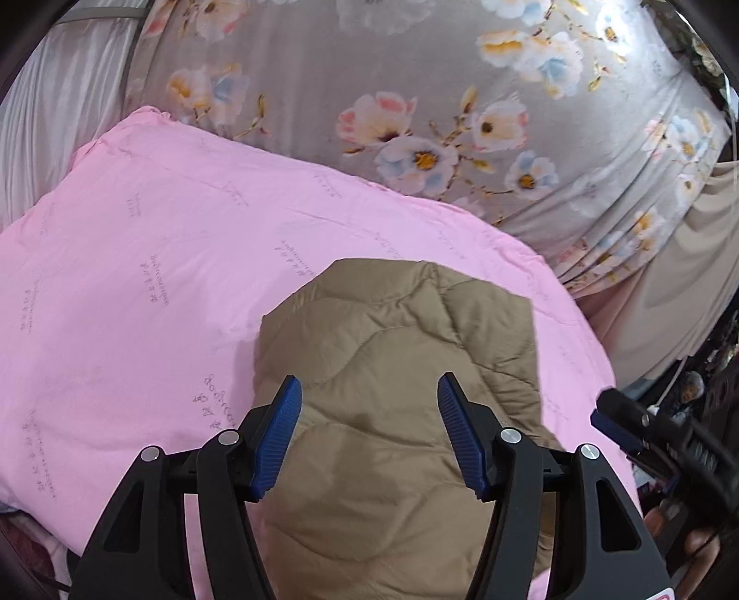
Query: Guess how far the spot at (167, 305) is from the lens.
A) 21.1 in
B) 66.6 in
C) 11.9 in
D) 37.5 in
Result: C)
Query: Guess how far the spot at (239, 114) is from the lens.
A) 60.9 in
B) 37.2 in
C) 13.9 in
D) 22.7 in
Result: D)
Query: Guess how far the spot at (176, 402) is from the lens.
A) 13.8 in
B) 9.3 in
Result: B)
